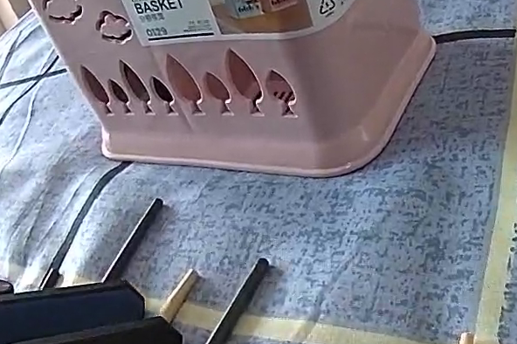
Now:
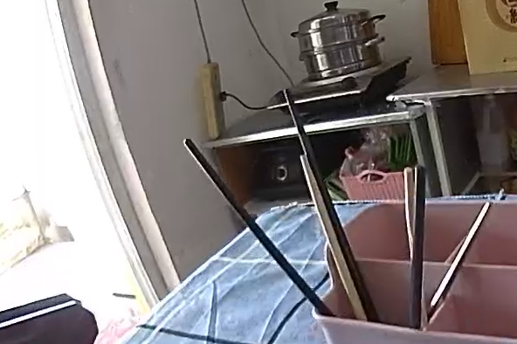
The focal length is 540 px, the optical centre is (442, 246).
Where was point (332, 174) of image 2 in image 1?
out of view
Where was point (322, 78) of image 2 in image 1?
out of view
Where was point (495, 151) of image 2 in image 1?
out of view
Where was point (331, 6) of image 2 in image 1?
out of view
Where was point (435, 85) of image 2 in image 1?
out of view
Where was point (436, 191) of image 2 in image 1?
out of view
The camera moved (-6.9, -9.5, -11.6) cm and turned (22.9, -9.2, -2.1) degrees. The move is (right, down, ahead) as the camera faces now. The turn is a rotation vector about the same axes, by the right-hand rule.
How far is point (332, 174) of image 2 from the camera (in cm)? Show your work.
In image 1: out of view, so can't triangulate
Depth by eye ≈ 159.9 cm
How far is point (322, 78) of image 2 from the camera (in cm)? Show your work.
In image 1: out of view, so can't triangulate
Depth by eye ≈ 149.1 cm
